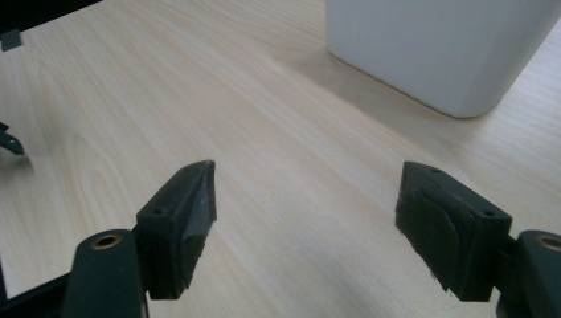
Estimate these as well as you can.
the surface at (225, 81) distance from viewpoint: 25 cm
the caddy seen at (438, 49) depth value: 18 cm
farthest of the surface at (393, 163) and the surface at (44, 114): the surface at (44, 114)
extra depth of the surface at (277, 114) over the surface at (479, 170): 5 cm
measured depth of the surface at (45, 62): 30 cm
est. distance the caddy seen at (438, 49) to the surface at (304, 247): 14 cm
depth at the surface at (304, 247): 16 cm
